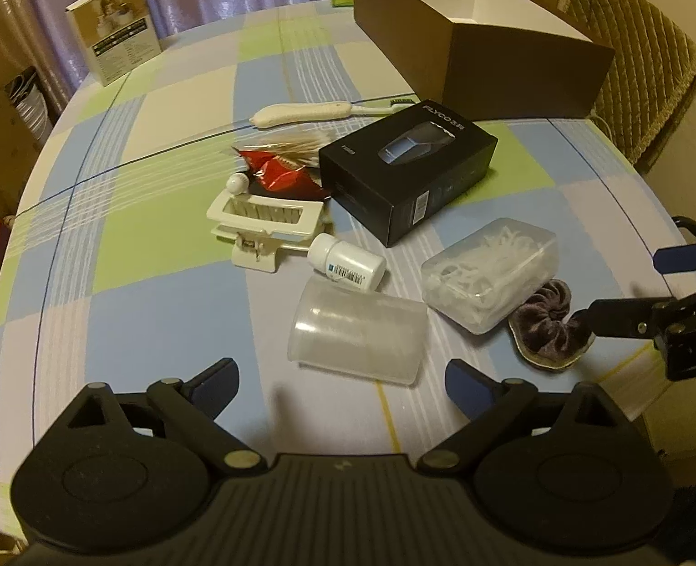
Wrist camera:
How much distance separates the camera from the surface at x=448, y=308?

19.8 centimetres

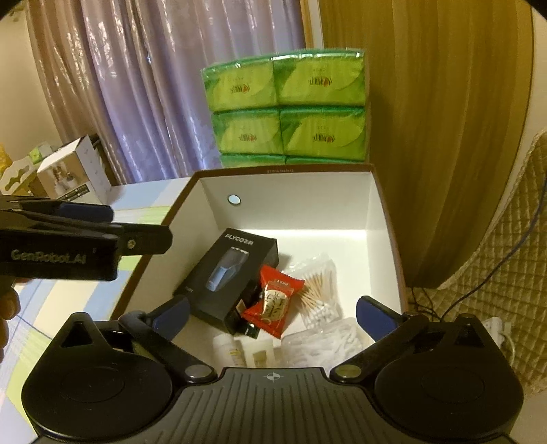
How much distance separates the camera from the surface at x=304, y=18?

57.1 centimetres

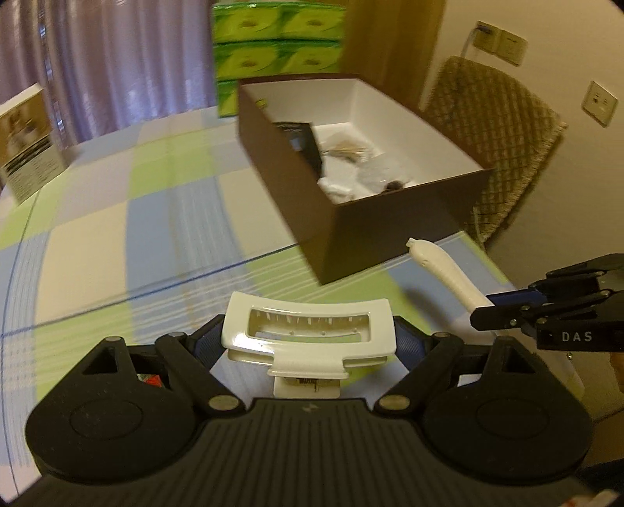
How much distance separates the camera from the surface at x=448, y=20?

63.8 centimetres

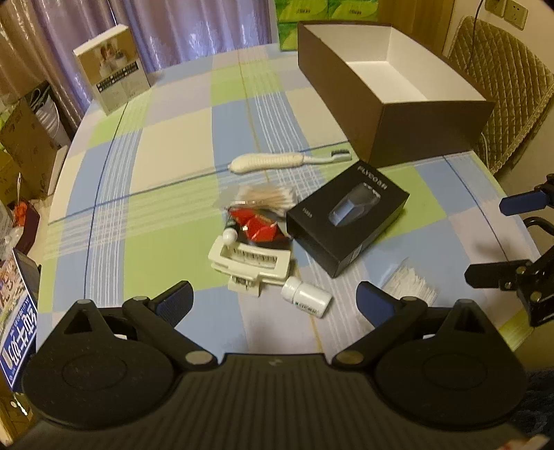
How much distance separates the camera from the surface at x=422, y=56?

40.2 centimetres

